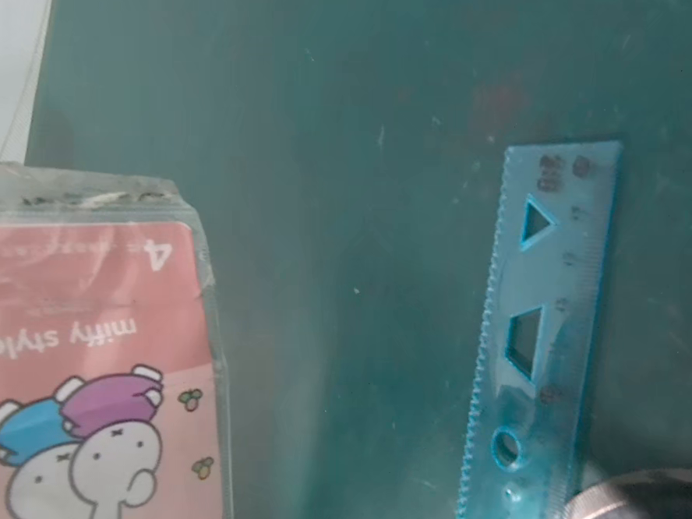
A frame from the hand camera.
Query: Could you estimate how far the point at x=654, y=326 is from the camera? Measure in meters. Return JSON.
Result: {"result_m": 0.106}
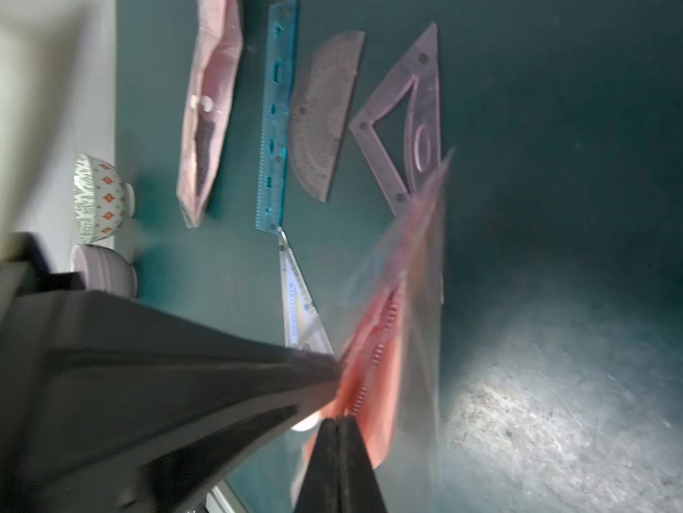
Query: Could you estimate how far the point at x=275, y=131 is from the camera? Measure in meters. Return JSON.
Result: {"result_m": 0.258}
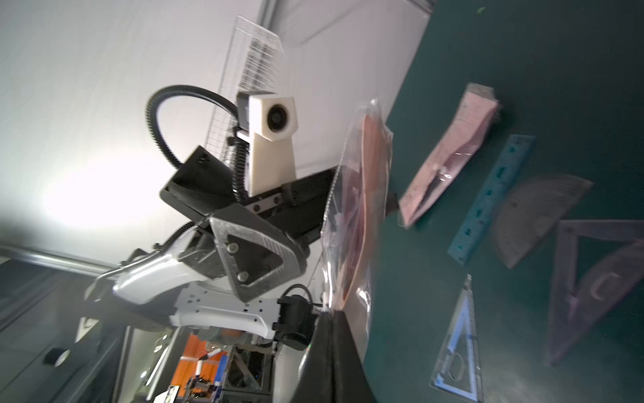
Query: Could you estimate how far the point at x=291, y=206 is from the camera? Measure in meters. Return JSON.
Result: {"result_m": 0.198}
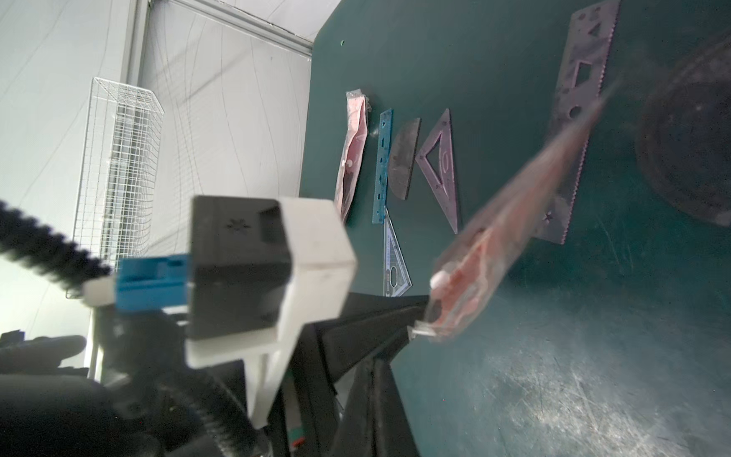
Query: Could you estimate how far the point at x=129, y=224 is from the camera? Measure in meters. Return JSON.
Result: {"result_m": 0.608}
